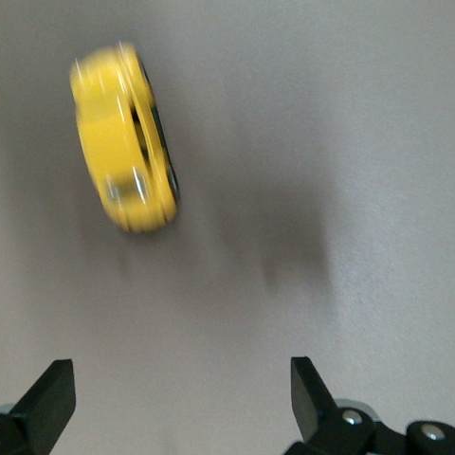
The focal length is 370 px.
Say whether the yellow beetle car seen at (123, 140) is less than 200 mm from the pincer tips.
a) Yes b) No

a

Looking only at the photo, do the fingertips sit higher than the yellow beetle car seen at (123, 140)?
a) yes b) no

b

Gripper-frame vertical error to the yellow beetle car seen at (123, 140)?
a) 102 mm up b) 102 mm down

a

